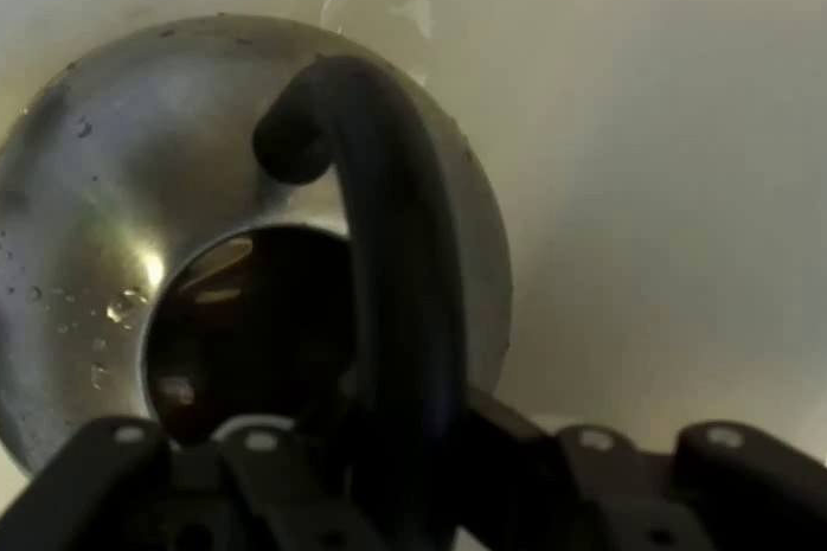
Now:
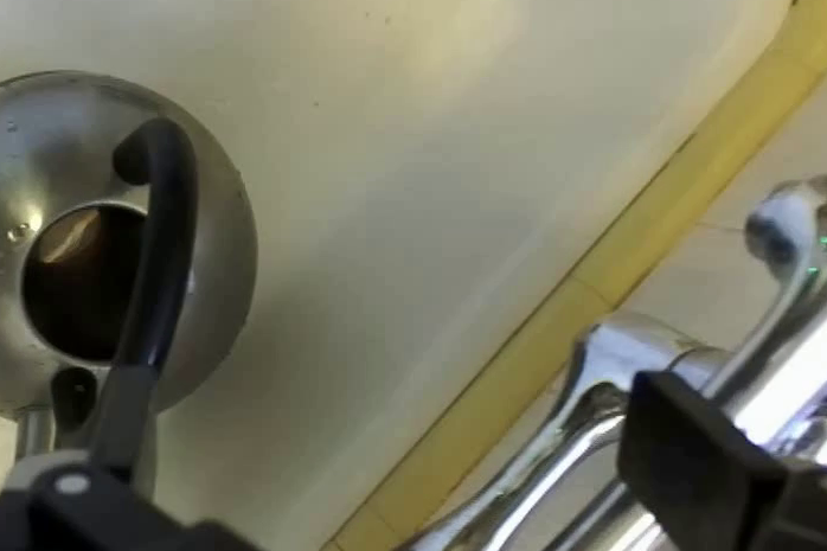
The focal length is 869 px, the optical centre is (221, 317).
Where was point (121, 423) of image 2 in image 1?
on the gripper
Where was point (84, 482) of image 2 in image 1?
on the gripper
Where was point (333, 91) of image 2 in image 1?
out of view
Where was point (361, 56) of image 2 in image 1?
out of view
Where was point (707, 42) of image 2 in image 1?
out of view
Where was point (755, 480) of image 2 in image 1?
on the gripper
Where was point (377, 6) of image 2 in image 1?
out of view
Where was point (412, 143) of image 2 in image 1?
out of view
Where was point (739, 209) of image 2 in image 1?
out of view
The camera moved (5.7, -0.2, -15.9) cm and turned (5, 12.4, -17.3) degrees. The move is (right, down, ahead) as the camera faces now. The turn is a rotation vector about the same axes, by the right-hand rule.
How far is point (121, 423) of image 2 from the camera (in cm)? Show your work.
In image 1: it moves with the camera, so can't triangulate
Depth by eye ≈ 13.5 cm
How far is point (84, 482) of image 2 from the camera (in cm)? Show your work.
In image 1: it moves with the camera, so can't triangulate
Depth by eye ≈ 11.7 cm
